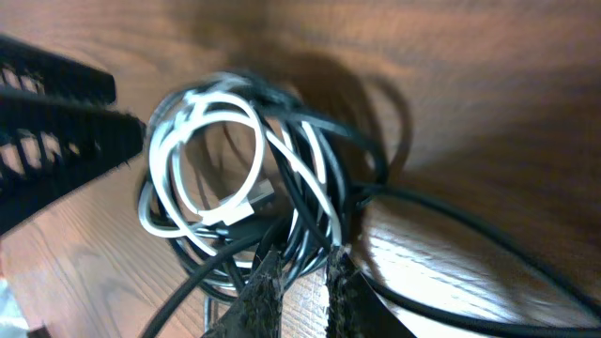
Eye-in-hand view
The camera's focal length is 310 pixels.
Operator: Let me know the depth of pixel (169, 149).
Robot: 147 millimetres
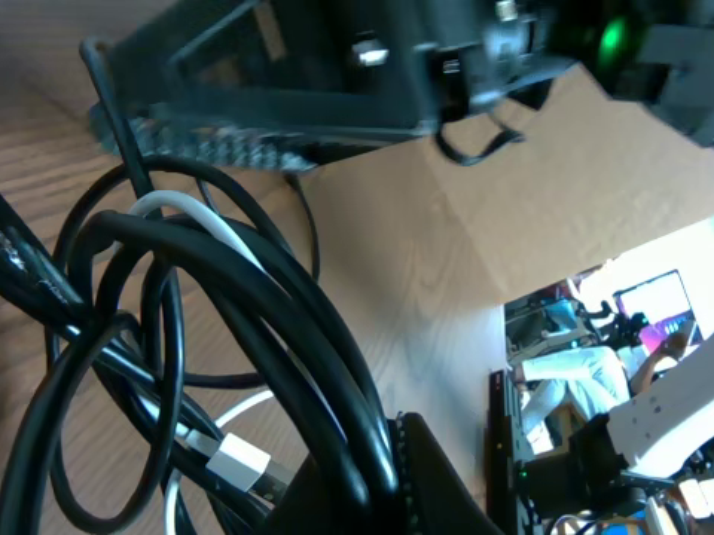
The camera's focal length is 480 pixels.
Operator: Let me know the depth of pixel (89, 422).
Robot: 205 millimetres
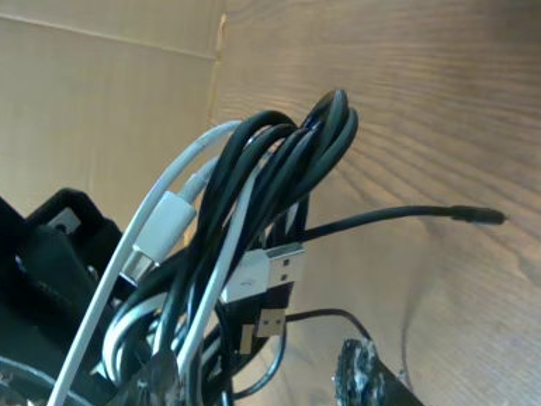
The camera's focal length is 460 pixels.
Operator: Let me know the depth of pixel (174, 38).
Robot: 886 millimetres
